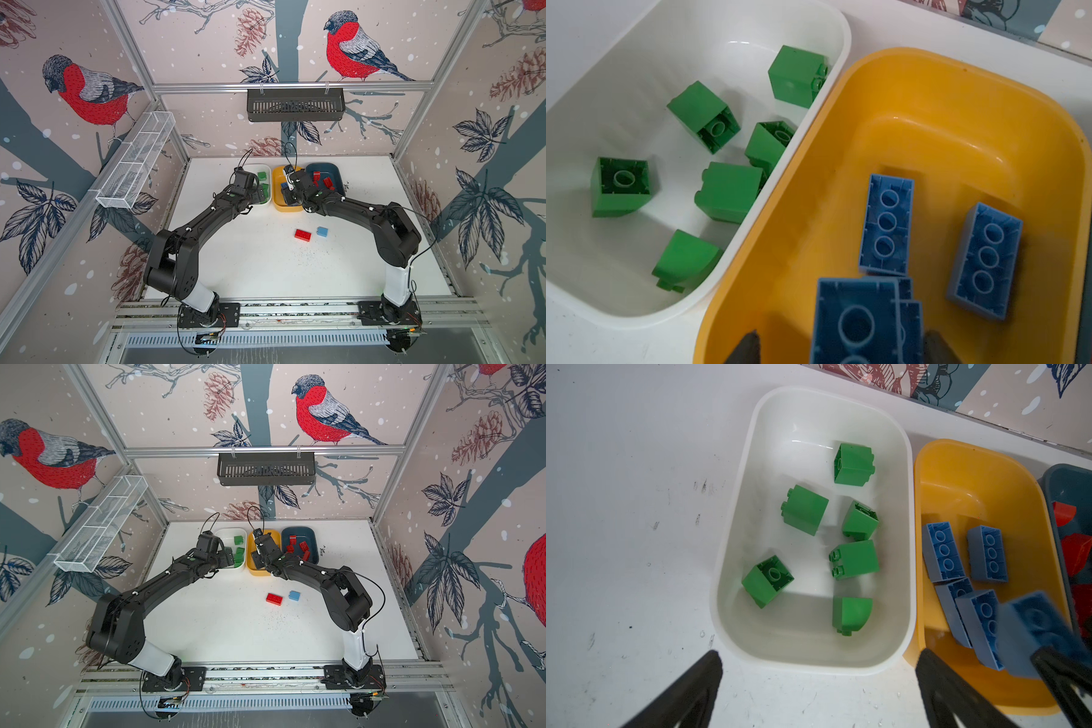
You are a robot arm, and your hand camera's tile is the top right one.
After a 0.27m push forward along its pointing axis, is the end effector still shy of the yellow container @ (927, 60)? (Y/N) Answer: N
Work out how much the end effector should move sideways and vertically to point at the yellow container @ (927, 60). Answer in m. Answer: right by 0.062m, up by 0.056m
